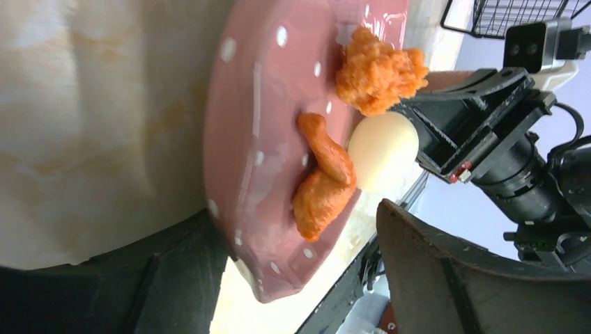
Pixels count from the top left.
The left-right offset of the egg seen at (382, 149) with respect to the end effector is 5 cm to the right.
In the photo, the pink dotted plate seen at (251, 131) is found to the left of the gripper.
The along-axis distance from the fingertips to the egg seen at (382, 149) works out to 6 cm.
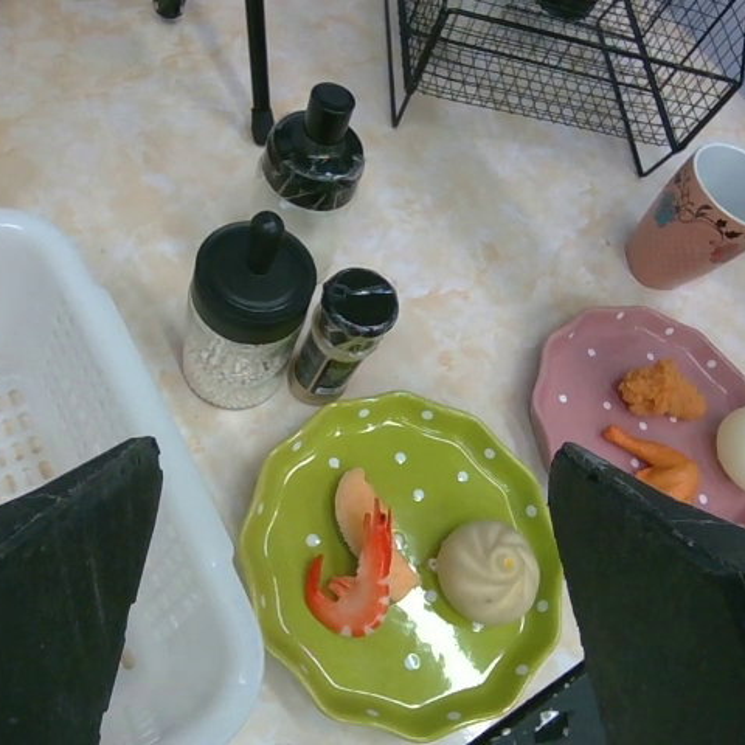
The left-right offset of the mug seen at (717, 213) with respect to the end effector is 26 cm to the right.
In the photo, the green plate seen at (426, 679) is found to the right of the gripper.
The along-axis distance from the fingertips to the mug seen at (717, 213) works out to 31 cm.
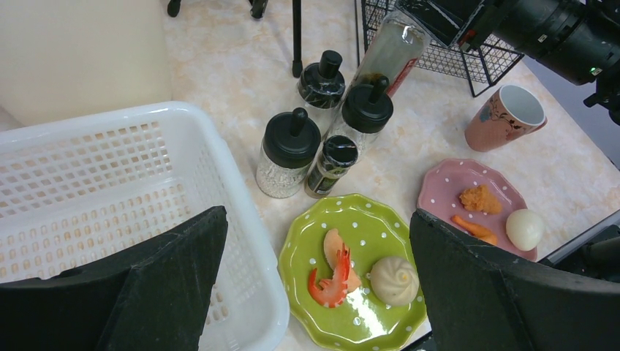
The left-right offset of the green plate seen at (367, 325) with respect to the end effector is 6 cm to the right.
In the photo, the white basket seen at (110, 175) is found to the left of the gripper.
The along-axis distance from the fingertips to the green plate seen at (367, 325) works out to 2 cm.
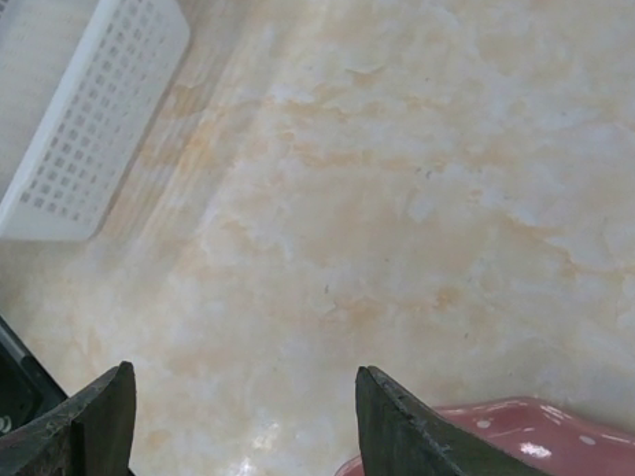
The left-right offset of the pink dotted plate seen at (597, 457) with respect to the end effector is 15 cm to the right.
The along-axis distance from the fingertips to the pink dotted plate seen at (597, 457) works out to 3 cm.
